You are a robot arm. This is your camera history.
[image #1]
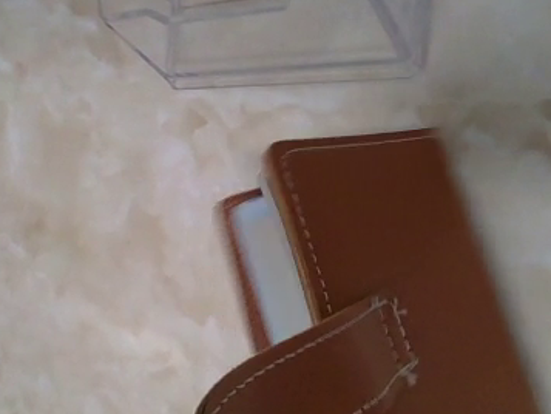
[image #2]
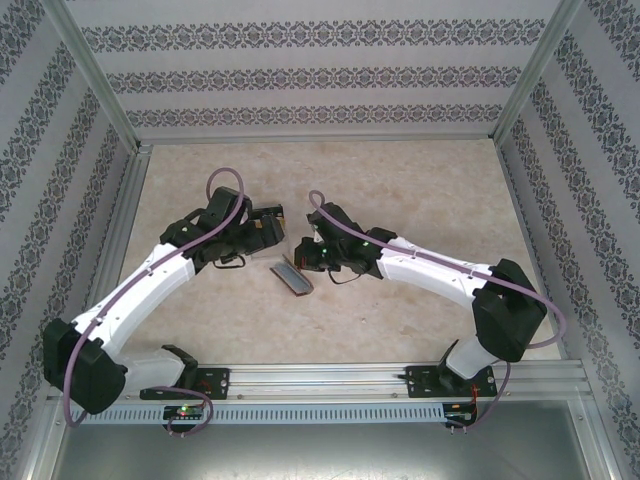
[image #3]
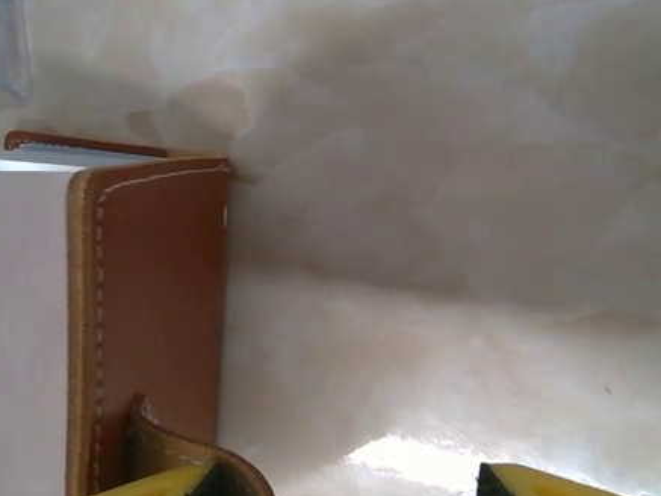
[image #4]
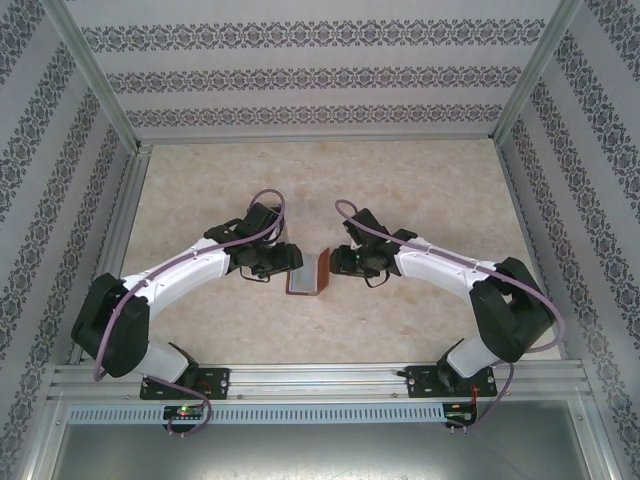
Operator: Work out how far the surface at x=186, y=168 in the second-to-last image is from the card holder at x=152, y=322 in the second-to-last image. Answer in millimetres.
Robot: 35
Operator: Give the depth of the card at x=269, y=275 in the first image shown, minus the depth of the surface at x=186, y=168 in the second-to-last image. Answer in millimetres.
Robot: 53
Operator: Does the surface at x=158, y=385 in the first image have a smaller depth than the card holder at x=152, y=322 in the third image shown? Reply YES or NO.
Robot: NO
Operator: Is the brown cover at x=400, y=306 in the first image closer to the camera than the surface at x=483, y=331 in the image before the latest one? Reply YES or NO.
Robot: NO
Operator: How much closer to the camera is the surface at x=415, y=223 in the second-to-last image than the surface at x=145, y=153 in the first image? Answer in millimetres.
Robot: 127
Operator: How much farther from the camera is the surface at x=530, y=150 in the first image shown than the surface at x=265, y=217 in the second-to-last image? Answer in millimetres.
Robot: 36
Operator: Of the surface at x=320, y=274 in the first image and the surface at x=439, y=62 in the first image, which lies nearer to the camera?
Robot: surface at x=320, y=274 in the first image
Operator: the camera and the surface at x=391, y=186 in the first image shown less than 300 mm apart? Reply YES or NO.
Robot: YES
